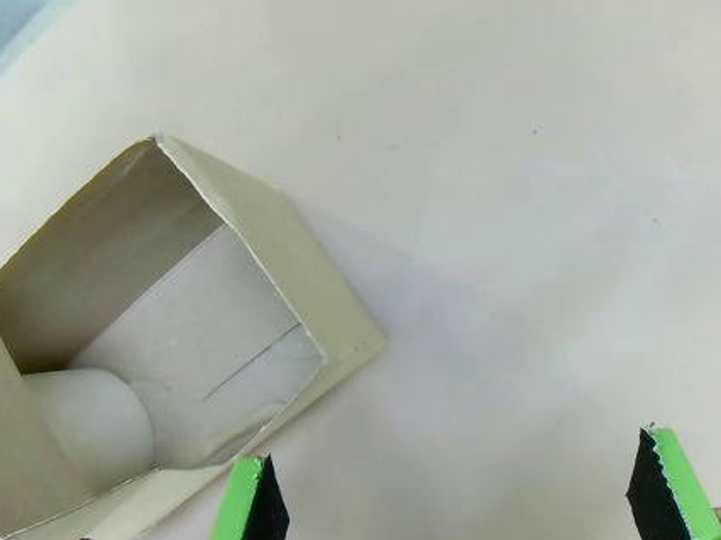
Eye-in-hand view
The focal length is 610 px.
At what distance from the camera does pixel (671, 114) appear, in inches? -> Pixel (671, 114) sits about 8.9 in away.
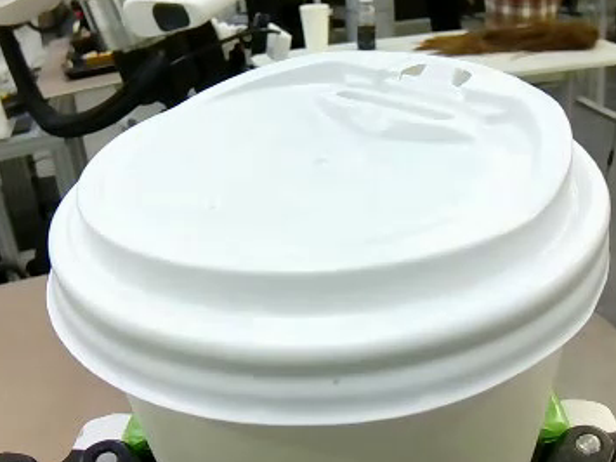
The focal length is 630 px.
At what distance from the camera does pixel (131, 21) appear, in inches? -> Pixel (131, 21) sits about 18.3 in away.
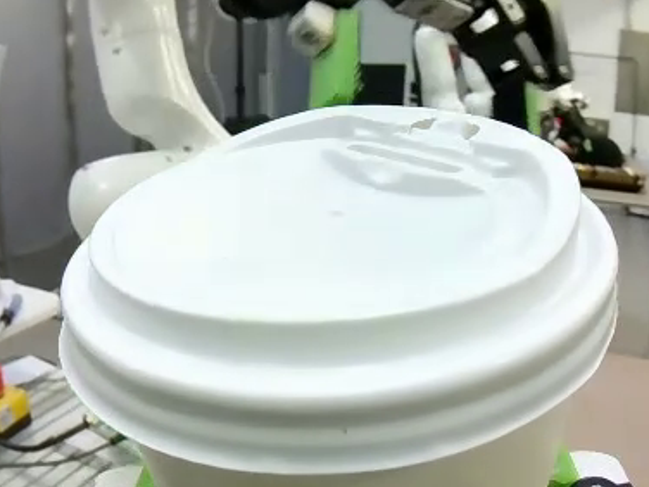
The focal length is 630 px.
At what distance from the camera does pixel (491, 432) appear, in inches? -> Pixel (491, 432) sits about 2.6 in away.
